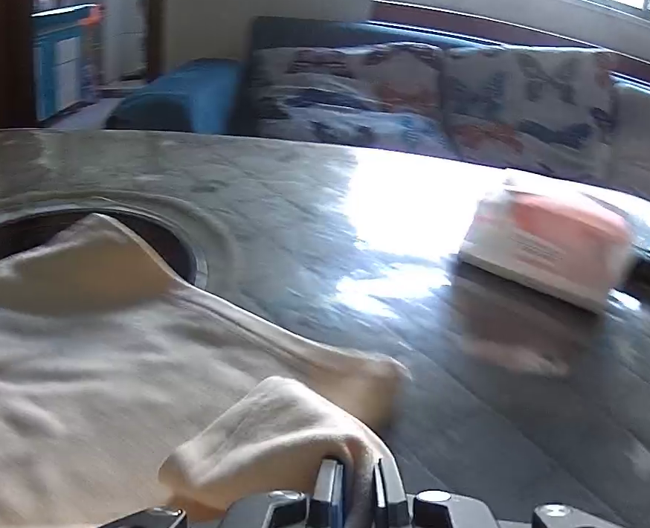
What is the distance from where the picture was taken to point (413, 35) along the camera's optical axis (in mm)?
1814

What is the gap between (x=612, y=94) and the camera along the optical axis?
5.762 feet

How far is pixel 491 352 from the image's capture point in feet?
1.01

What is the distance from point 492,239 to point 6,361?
12.73 inches

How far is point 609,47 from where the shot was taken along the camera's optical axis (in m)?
2.36

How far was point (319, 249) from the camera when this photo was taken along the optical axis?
40.2 centimetres

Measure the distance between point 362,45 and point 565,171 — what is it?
2.671ft

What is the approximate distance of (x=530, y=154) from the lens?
173.6cm

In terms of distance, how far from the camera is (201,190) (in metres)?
0.49

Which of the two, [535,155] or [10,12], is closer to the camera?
[535,155]

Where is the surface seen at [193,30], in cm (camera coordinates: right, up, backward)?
(-50.4, 90.5, -194.7)

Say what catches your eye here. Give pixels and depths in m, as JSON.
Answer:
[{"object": "tissue box", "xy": [546, 250], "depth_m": 0.362}]

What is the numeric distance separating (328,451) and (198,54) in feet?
6.83

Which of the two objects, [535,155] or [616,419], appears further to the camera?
[535,155]

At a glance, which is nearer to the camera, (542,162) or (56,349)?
(56,349)

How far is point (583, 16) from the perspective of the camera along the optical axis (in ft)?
7.60

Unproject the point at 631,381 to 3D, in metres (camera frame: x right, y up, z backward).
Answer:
(0.186, -0.067, -0.294)

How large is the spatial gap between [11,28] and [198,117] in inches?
59.58
